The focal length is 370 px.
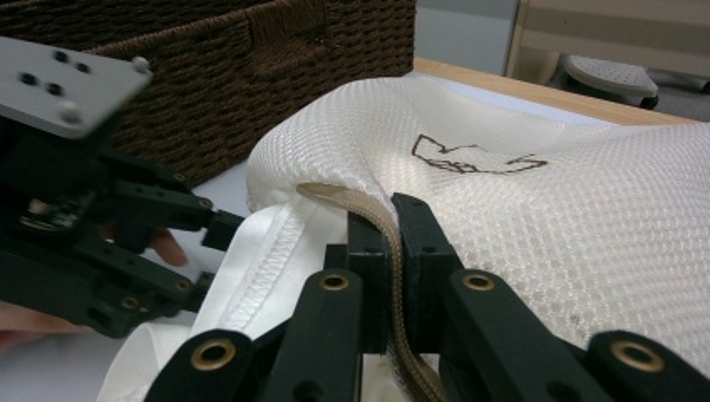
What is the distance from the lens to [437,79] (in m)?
0.446

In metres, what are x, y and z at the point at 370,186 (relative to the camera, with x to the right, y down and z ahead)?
(0.005, -0.004, 0.105)

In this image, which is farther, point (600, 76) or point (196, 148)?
point (600, 76)

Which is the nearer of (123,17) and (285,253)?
(285,253)

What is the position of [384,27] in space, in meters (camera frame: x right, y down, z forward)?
(0.032, -0.185, 0.389)

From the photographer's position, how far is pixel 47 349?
0.658 ft

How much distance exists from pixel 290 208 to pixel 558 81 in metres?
1.928

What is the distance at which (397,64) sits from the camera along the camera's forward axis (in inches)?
16.91

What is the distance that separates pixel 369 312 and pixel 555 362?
0.128 feet

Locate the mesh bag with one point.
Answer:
(538,220)

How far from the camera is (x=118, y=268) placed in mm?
147

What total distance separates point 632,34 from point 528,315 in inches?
56.42

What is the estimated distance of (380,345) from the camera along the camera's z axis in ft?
0.268

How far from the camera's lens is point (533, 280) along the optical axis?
11.5 centimetres

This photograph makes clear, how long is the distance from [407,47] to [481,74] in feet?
0.338

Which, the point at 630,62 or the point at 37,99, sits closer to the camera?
the point at 37,99

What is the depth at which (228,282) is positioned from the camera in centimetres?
11.0

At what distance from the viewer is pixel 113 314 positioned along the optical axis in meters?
0.146
